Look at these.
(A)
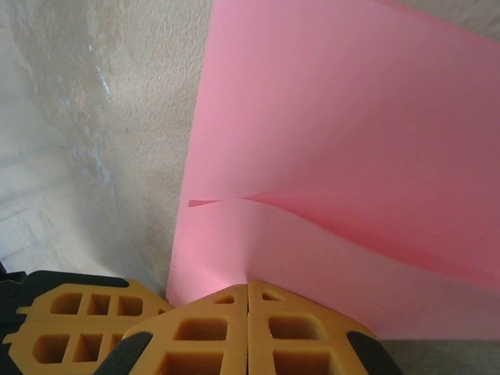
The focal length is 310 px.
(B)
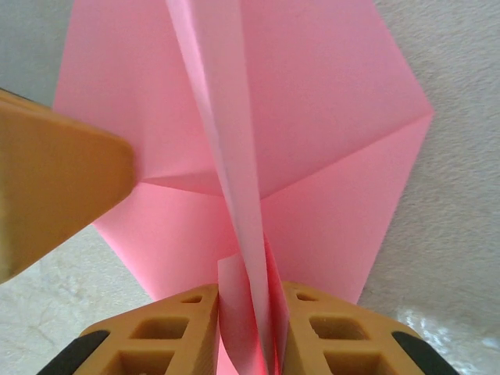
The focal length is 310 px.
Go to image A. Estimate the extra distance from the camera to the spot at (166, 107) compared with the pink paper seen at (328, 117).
That's about 3 cm.
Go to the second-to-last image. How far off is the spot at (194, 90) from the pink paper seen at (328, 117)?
~4 cm
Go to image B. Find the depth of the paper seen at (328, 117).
9 cm, roughly.
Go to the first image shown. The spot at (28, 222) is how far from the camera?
30 cm.
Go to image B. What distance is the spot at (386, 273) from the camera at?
Depth: 9 cm.
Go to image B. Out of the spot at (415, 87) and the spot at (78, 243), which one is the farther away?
The spot at (78, 243) is deeper.
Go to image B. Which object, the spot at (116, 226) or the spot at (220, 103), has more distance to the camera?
The spot at (116, 226), I'd say.
